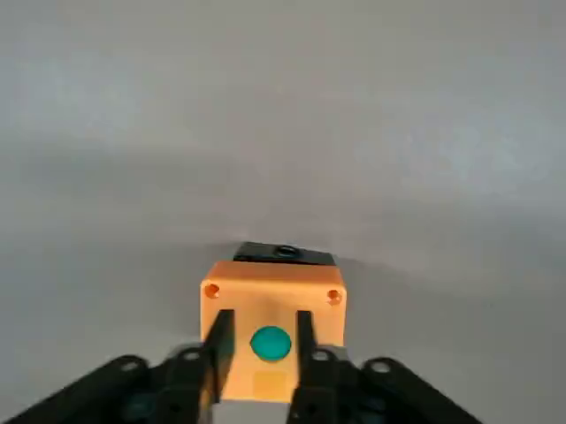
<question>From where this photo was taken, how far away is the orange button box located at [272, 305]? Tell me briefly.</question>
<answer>Along the camera's viewing axis, the orange button box located at [272, 305] is 7.0 in out.</answer>
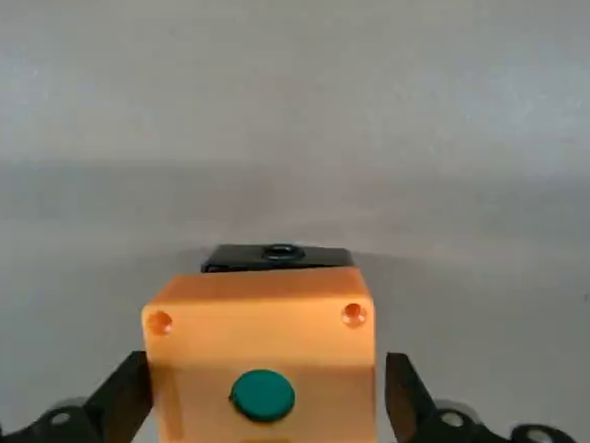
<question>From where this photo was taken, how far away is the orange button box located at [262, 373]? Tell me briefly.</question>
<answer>Along the camera's viewing axis, the orange button box located at [262, 373] is 5.1 in out.</answer>
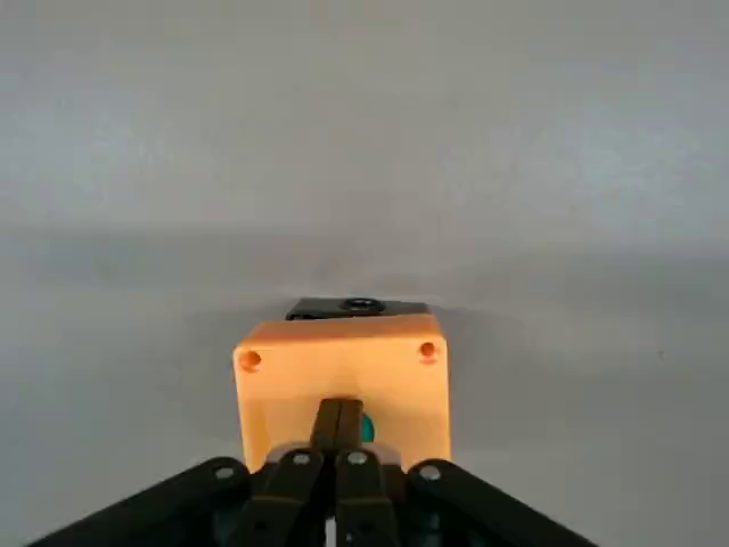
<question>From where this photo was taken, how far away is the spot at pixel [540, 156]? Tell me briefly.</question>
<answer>Along the camera's viewing axis, the spot at pixel [540, 156] is 8.7 in out.</answer>
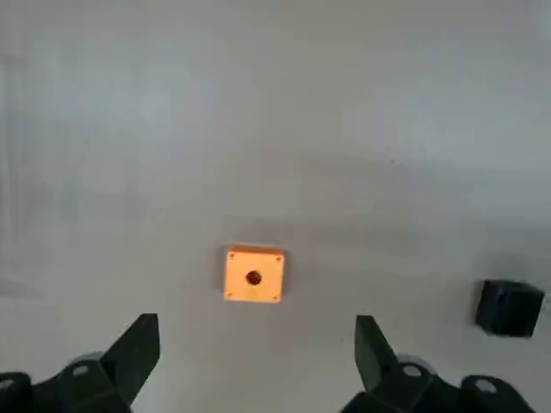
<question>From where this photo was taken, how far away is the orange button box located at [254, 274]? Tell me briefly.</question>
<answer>Along the camera's viewing axis, the orange button box located at [254, 274] is 18.2 in out.</answer>
